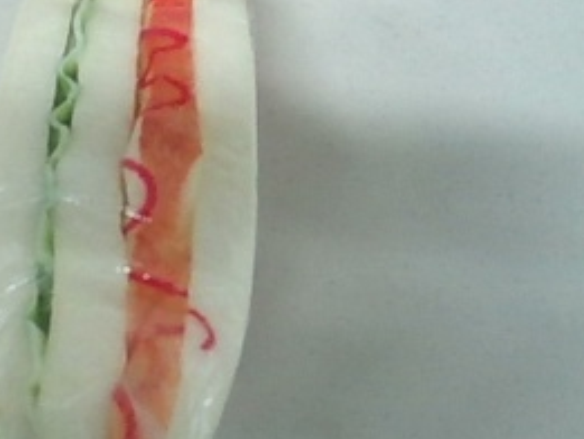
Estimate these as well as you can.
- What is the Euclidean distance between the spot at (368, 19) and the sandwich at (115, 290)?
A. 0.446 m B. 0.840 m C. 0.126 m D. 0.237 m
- C
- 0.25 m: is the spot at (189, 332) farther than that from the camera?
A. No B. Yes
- A
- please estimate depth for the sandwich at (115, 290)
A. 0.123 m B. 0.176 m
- A
